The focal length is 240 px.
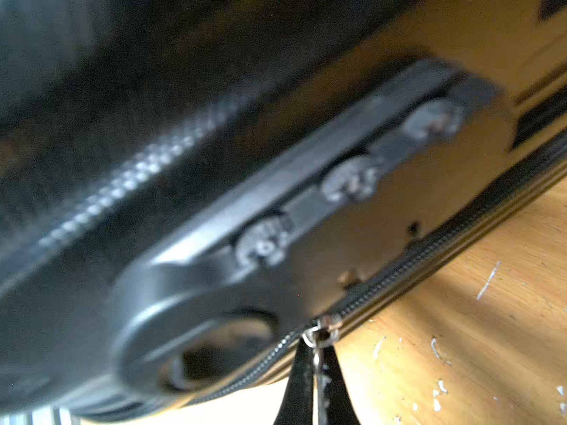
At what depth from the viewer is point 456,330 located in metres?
0.151

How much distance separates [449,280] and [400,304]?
1.55 inches

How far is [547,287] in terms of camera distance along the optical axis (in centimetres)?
14.1

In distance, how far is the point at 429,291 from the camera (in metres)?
0.168

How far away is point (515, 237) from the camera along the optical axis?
16.0 cm

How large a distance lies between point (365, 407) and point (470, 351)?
0.250 ft

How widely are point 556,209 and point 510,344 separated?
0.100 metres

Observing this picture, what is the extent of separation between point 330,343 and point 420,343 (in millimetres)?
111

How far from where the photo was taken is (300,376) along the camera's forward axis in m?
0.074

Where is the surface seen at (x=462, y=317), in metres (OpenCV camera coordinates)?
(0.123, 0.067, 0.153)

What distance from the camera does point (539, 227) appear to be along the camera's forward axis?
157 mm

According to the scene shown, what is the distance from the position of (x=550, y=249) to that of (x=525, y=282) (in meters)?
0.030

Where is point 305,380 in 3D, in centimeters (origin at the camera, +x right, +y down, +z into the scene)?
(0.7, 4.8, 7.2)

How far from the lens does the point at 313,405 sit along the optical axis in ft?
0.242

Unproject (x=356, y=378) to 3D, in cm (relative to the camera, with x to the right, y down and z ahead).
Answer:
(5.2, 10.9, 16.4)

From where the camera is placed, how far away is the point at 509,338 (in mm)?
138

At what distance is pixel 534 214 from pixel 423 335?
4.68 inches

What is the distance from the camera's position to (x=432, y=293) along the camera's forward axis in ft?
0.547
